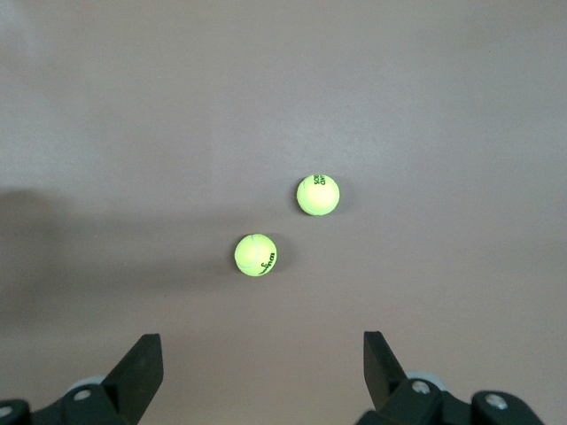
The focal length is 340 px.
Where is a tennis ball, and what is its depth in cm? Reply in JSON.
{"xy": [254, 252], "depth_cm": 53.1}
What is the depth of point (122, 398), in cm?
11.5
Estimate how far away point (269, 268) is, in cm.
54.8
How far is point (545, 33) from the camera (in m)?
0.564
